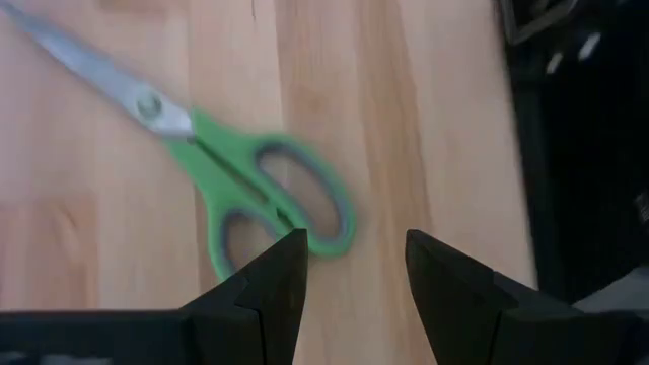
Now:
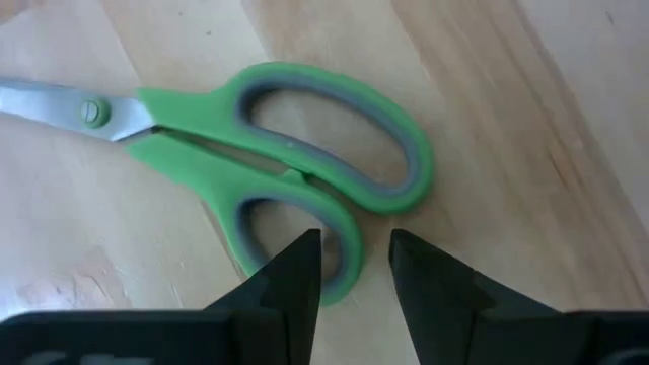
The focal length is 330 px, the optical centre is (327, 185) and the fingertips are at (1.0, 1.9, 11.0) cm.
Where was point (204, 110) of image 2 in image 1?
[234, 142]
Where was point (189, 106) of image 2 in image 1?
[225, 136]
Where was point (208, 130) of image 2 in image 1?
[230, 157]
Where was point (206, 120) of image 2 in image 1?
[231, 150]
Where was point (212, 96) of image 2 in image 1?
[243, 137]
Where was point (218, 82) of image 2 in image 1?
[246, 128]
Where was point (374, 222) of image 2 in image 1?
[310, 258]
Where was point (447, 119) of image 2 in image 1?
[371, 210]
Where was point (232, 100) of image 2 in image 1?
[254, 145]
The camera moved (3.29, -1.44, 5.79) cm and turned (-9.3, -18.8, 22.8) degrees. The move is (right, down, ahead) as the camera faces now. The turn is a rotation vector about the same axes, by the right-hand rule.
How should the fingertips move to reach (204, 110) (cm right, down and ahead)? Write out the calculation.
Match in image 1: (234, 142)
Lens distortion: small
Without the rotation = (234, 142) rotated by (9.3, 18.8, -22.8) degrees = (321, 108)
Disparity in x = 321 - 204 = 117 px
Pixels from centre = 321 - 327 = -6 px
Depth = (focal length × move right - pixels from centre × move ahead) / disparity = (330 × 3.29 - (-6) × 5.79) / 117 = (1085.7 - (-34.74)) / 117 = 1120.44 / 117 = 9.6 cm
Right of the camera = (x - centre x) × depth / focal length = (204 - 327) × 9.6 / 330 = -3.6 cm
Down from the camera = (y - centre y) × depth / focal length = (110 - 185) × 9.6 / 330 = -2.2 cm
From the fingertips = (right, down, depth) - fingertips = (-3.6, -2.2, 9.6) - (1.0, 1.9, 11.0) = (-4.6, -4.1, -1.4) cm
Between the fingers? no
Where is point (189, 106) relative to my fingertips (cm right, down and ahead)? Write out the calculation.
Match in image 1: (225, 136)
Lens distortion: small
Without the rotation = (225, 136) rotated by (9.3, 18.8, -22.8) degrees = (312, 107)
Disparity in x = 312 - 189 = 123 px
Pixels from centre = 312 - 327 = -15 px
Depth = (focal length × move right - pixels from centre × move ahead) / disparity = (330 × 3.29 - (-15) × 5.79) / 123 = (1085.7 - (-86.85)) / 123 = 1172.55 / 123 = 9.5 cm
Right of the camera = (x - centre x) × depth / focal length = (189 - 327) × 9.5 / 330 = -4.0 cm
Down from the camera = (y - centre y) × depth / focal length = (106 - 185) × 9.5 / 330 = -2.3 cm
From the fingertips = (right, down, depth) - fingertips = (-4.0, -2.3, 9.5) - (1.0, 1.9, 11.0) = (-5.0, -4.2, -1.5) cm
Between the fingers? no
